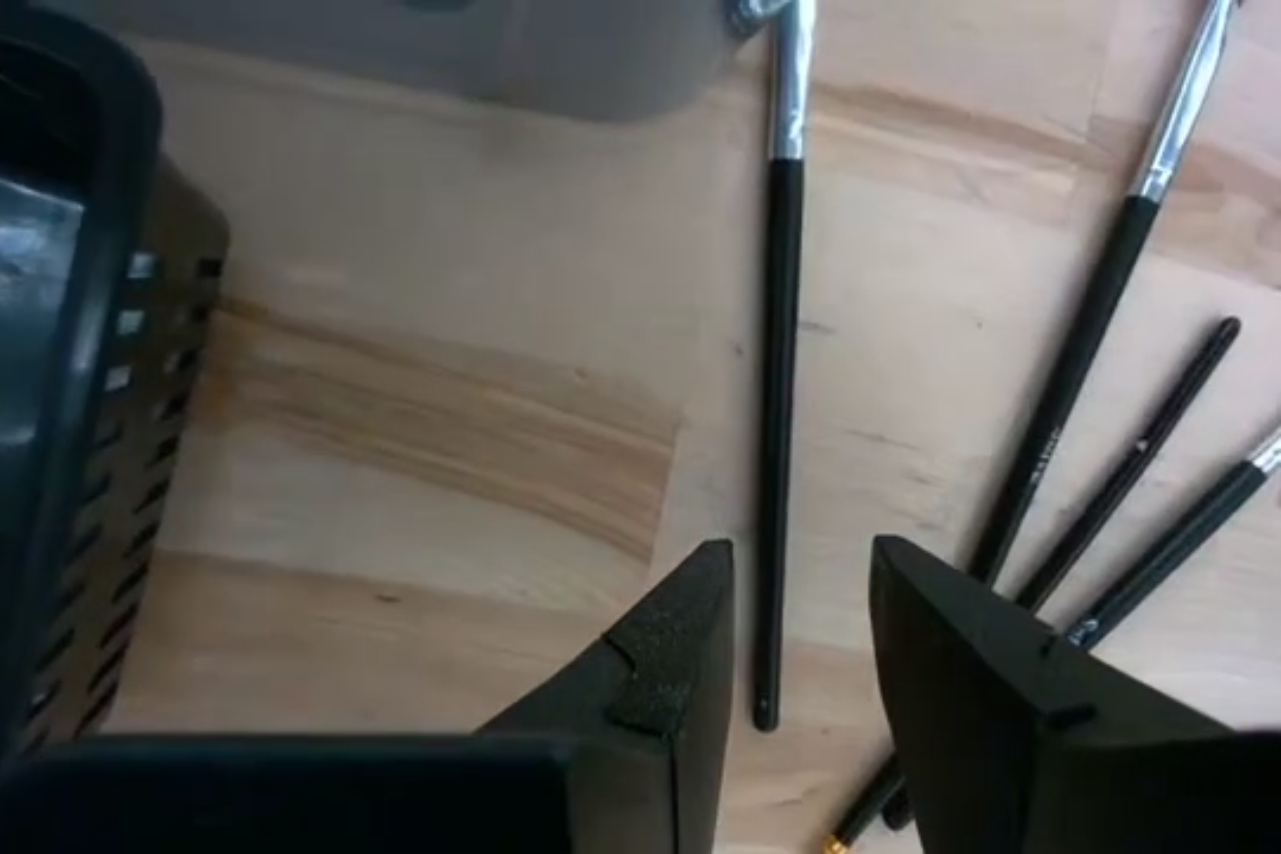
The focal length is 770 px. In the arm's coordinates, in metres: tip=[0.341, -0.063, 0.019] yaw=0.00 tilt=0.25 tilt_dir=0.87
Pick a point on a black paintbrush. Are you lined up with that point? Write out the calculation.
Black paintbrush: at (779, 383)
Spot straight below the gripper: (759, 509)
Offset right in the image ≈ 0.004 m
Offset up in the image ≈ 0.023 m
Image right, in the arm's axes = (cos(yaw), sin(yaw)) = (cos(0.00), sin(0.00)) = (1.000, 0.000)
Image up, in the arm's axes = (-sin(yaw), cos(yaw)) = (0.000, 1.000)
Move = offset right × image right + offset up × image up = 0.004 × (1.000, 0.000) + 0.023 × (0.000, 1.000) = (0.004, 0.023) m
Goal = tip + move = (0.341, -0.063) + (0.004, 0.023) = (0.345, -0.040) m
Distance to move = √(0.004² + 0.023²) = 0.023 m
Lined up (within 0.02 m)? 0.023 ≥ 0.02, so no
